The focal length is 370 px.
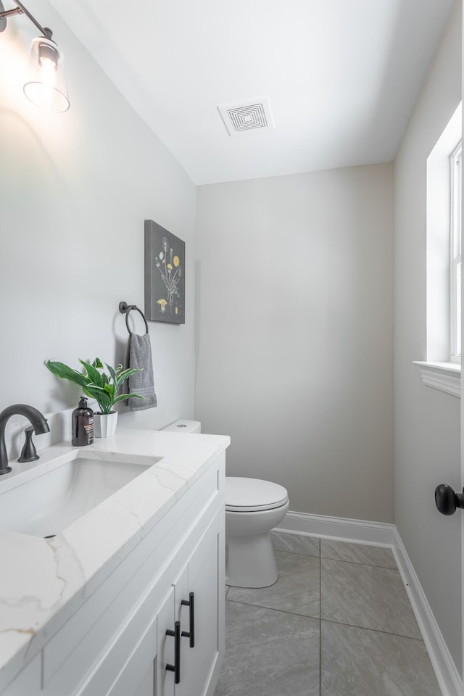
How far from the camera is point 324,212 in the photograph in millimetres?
2354

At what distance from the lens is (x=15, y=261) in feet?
3.68

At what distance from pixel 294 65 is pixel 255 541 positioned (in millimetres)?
2178

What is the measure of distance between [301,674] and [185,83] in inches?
94.8

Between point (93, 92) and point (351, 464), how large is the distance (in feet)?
7.65

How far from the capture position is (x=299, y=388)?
2396mm

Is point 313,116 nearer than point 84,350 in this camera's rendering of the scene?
No

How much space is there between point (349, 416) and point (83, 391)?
1.61m

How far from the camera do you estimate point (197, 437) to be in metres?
1.33

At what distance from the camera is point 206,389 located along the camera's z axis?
2562 mm

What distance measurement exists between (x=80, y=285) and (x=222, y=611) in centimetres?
129

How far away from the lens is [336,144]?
2.08m

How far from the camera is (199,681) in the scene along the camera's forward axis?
107 centimetres

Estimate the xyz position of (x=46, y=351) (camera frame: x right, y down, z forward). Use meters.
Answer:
(-0.62, 0.01, 1.24)

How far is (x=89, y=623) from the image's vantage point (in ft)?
1.84

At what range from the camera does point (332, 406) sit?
234 centimetres

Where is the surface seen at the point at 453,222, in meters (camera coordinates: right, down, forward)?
(0.91, -0.52, 1.53)

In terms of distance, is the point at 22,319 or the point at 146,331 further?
the point at 146,331

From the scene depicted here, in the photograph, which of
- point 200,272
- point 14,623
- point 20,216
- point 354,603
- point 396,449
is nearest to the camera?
point 14,623

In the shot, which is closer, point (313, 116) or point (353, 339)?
point (313, 116)

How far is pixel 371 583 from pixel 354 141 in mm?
2336

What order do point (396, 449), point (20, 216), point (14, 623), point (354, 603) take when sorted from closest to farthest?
point (14, 623)
point (20, 216)
point (354, 603)
point (396, 449)

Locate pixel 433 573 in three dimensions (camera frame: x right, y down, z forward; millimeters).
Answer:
(802, 900, 1480)
